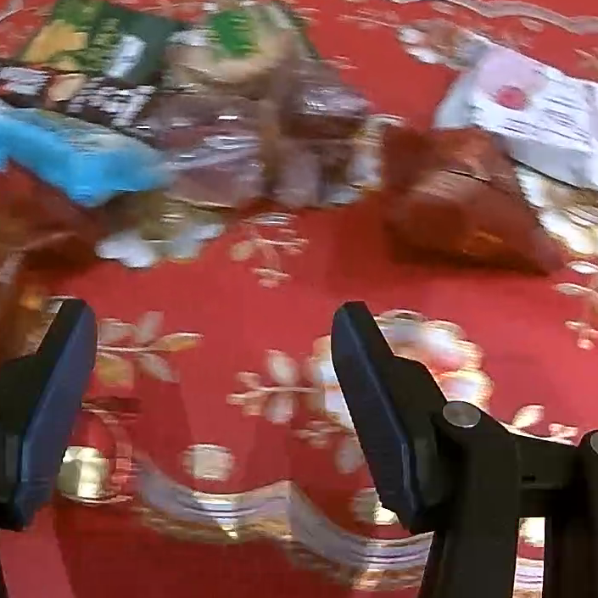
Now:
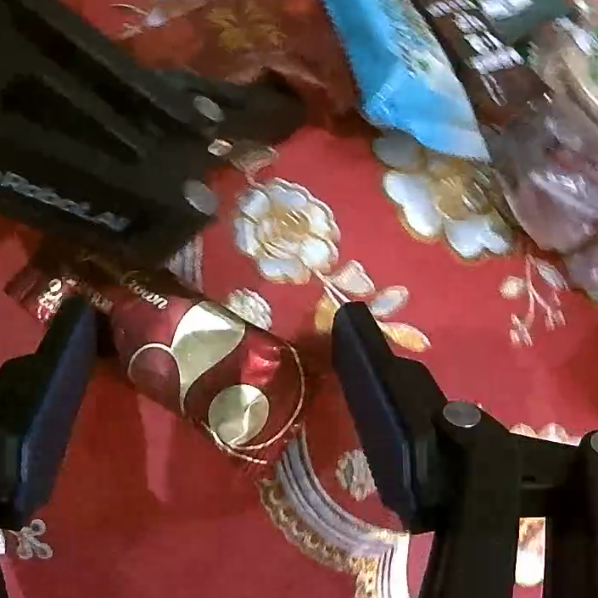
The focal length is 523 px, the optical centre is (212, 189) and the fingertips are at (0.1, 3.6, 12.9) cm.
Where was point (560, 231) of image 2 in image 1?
[236, 185]
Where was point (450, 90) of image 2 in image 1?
[125, 145]
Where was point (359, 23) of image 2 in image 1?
[33, 149]
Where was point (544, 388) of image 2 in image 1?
[319, 300]
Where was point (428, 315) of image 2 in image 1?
[185, 316]
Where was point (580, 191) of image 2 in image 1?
[221, 146]
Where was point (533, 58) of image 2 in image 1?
[168, 80]
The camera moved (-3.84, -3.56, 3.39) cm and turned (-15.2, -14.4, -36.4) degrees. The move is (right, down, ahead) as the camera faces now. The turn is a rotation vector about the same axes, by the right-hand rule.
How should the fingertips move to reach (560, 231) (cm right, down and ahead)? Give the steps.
In image 1: (236, 185)
Lens distortion: too large to triangulate
Depth by eye ≈ 12.1 cm
Right of the camera ≈ 9.6 cm
Down from the camera ≈ 1.2 cm
From the fingertips = (right, down, depth) - fingertips = (9.6, 1.2, 12.1) - (0.1, 3.6, 12.9) = (9.5, -2.4, -0.8) cm
Between the fingers? no
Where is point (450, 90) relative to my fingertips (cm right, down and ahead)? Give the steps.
In image 1: (125, 145)
Lens distortion: too large to triangulate
Depth by eye ≈ 13.9 cm
Right of the camera ≈ 6.9 cm
Down from the camera ≈ -2.9 cm
From the fingertips = (right, down, depth) - fingertips = (6.9, -2.9, 13.9) - (0.1, 3.6, 12.9) = (6.8, -6.5, 1.0) cm
Between the fingers? no
